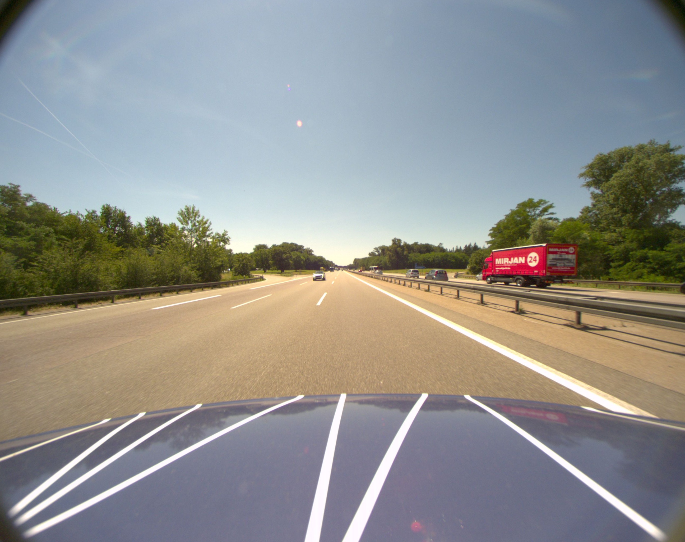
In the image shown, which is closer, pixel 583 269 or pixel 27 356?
pixel 27 356

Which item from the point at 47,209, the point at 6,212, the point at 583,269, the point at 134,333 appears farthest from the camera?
the point at 47,209

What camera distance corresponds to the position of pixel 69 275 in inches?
569

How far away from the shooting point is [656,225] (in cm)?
5158

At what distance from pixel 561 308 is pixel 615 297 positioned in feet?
47.0

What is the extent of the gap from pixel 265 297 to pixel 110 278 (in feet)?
35.6

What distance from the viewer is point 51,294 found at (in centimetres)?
1273

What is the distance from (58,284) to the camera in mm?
12984

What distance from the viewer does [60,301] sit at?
11474mm

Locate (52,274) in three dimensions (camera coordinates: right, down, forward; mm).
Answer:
(-17314, 63, 14324)

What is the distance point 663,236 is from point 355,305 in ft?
249

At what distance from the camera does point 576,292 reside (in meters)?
18.4

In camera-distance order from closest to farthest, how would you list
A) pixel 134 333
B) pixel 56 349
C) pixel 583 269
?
pixel 56 349 < pixel 134 333 < pixel 583 269

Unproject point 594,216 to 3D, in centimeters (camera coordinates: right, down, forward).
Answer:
(6380, -1453, 6117)

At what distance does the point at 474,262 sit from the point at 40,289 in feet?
280

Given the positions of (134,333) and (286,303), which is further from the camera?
(286,303)

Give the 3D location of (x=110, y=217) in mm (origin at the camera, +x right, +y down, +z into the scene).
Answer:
(-40194, -9667, 41365)

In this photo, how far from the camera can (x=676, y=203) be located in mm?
49856

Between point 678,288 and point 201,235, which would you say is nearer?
point 678,288

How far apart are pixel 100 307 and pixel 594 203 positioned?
3657 inches

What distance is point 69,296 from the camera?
13.4 meters

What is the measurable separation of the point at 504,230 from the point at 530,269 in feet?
133

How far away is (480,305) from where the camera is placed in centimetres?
970
